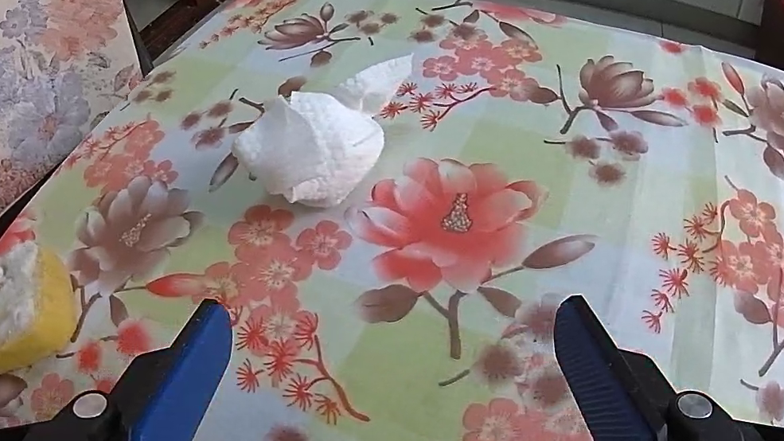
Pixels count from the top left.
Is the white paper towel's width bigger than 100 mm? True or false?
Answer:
False.
